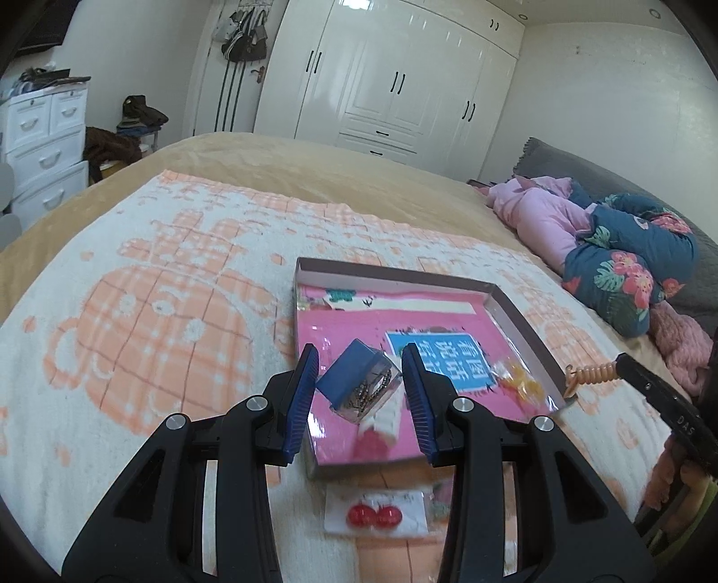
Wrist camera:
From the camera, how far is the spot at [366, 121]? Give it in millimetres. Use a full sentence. Relative to the camera, the spot at [366, 121] sits at a depth of 2249 millimetres.
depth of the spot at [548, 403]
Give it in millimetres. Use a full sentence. The range from the camera to the spot at [548, 403] is 254 millimetres.
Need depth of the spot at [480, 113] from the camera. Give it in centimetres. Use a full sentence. Along the camera's viewing axis, the spot at [480, 113] is 226 centimetres out.
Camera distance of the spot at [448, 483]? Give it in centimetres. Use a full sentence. The camera is separated from the spot at [448, 483] by 17 centimetres.
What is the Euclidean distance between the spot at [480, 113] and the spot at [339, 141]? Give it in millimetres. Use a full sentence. Taking depth into account, the spot at [480, 113] and the spot at [339, 141] are 1517 millimetres apart.
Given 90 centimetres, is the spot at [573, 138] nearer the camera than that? No.
